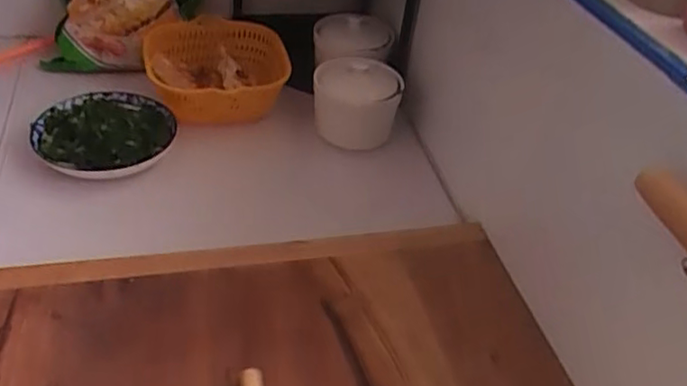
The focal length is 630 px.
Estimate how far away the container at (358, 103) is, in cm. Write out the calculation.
Opposite edges: (358, 57), (358, 150)
Actual span: about 13.8 cm
Span in the image = 150 - 57 = 93 px
Depth = focal length * actual span / span in the image = 630 * 13.8 / 93 = 93.5 cm
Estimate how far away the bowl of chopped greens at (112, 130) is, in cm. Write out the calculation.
Opposite edges: (29, 133), (177, 133)
Actual span: about 19.4 cm
Span in the image = 177 - 29 = 148 px
Depth = focal length * actual span / span in the image = 630 * 19.4 / 148 = 82.6 cm
